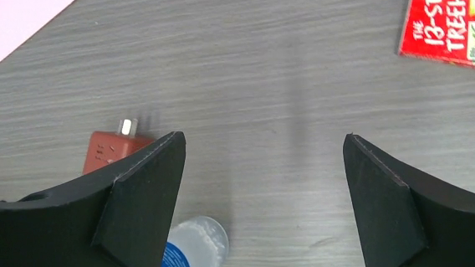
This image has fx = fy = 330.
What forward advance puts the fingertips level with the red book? About 195 mm, forward only.
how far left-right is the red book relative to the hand 208 mm to the right, more or less.
